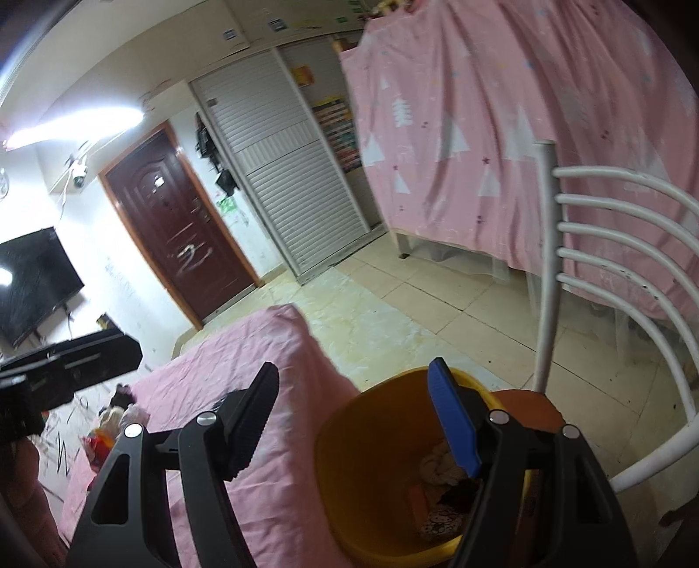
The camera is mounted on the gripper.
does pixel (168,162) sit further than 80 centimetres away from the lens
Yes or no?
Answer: yes
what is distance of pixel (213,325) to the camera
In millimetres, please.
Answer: 2461 millimetres
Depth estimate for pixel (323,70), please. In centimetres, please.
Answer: 169.0 centimetres
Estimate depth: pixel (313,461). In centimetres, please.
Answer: 19.8 centimetres
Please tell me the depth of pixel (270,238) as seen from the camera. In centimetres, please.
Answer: 203.9 centimetres
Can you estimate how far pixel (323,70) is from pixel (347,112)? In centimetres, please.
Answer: 48.5 centimetres
